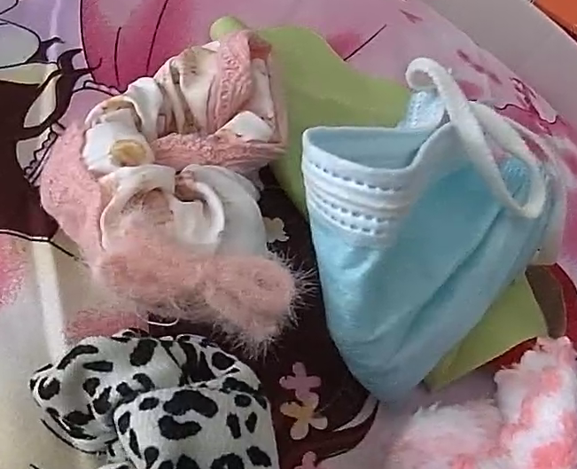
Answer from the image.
### Ranking the spot at pixel (242, 419) and the spot at pixel (448, 129) by distance from the camera, which comes out farther?
spot at pixel (448, 129)

### Estimate the camera's range to the spot at pixel (370, 3). (in cm) A rough figure will do.
27

### Between the spot at pixel (243, 378) and the spot at pixel (116, 123), which is nearer the lens?
spot at pixel (243, 378)

### Give me the direct distance from the spot at pixel (116, 123) to the spot at pixel (448, 129). (in cm) A rough figure will do.
8

### How long would a straight line from the spot at pixel (242, 419) to the spot at pixel (370, 3) be? (in cm) A rough figure will do.
24

### Please tell me the depth of the spot at pixel (511, 66) as seen from the camera. (in cm) A rough figure will do.
34

